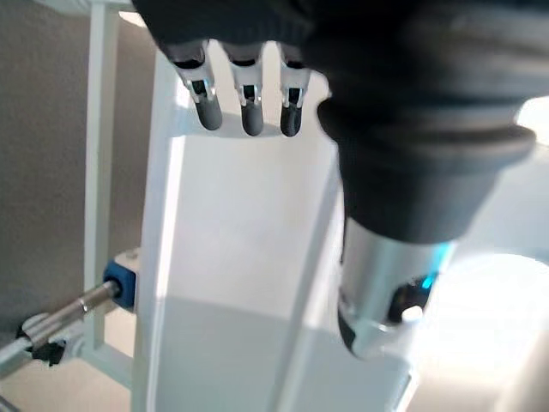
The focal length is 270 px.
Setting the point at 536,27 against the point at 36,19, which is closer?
the point at 536,27

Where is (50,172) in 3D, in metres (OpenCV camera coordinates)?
(-0.412, -0.087, 0.477)

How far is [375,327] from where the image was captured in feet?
0.259

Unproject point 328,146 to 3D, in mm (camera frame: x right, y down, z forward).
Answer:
(28, -44, 158)

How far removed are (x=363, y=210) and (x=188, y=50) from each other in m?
0.089

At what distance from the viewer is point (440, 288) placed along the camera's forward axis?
0.161 metres

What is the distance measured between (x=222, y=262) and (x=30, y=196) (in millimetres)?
483

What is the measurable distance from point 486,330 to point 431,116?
163 millimetres

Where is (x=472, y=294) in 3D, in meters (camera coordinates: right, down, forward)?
(0.112, 0.043, 0.156)

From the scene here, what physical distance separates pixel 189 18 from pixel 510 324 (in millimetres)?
206

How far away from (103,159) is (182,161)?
32.0 centimetres

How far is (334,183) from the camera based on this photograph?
0.156 meters

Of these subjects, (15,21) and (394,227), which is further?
(15,21)

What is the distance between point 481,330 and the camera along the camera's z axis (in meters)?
0.156

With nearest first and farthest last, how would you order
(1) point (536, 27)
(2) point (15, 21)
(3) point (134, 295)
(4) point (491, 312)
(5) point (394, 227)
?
1. (1) point (536, 27)
2. (5) point (394, 227)
3. (4) point (491, 312)
4. (3) point (134, 295)
5. (2) point (15, 21)

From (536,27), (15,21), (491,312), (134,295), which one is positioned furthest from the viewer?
(15,21)

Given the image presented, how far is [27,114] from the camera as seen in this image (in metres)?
0.429

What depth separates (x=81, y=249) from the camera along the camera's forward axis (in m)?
0.561

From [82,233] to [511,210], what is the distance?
2.211ft

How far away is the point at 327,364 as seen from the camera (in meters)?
0.168

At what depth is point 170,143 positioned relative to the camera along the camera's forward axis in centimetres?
19.6

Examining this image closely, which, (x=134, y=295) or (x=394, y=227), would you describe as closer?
(x=394, y=227)

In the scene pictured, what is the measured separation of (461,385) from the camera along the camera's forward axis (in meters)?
0.165
